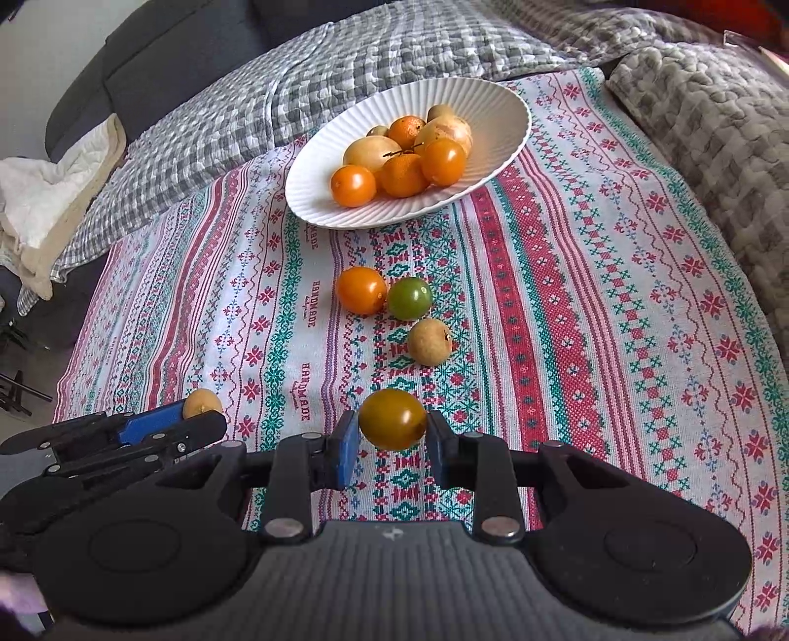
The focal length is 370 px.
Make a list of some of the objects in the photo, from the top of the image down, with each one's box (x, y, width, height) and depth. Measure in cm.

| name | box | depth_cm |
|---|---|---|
| gray checkered blanket | [52, 0, 664, 282] | 38.9 |
| patterned tablecloth | [57, 69, 732, 562] | 18.6 |
| white plate | [286, 77, 246, 152] | 24.7 |
| yellow onion | [414, 114, 59, 43] | 23.8 |
| orange tomato | [387, 115, 39, 35] | 27.5 |
| yellow onion | [343, 135, 58, 40] | 26.1 |
| orange tomato | [420, 138, 46, 49] | 22.3 |
| orange tomato | [378, 153, 52, 45] | 24.4 |
| orange tomato | [330, 165, 47, 42] | 24.7 |
| orange tomato | [335, 266, 53, 50] | 22.7 |
| green tomato | [387, 277, 45, 44] | 21.4 |

